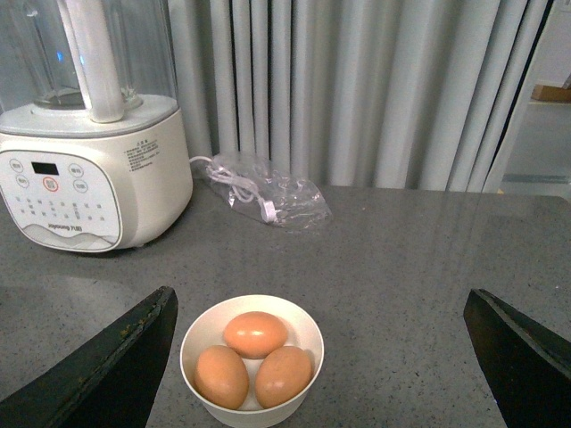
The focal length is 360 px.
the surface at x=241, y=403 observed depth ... 0.276 meters
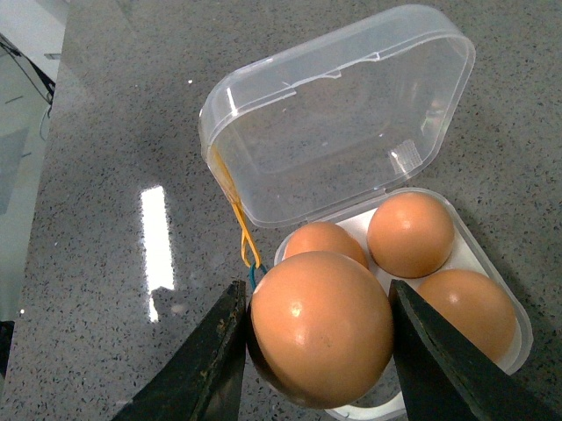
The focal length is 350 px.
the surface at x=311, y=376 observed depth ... 0.078 meters
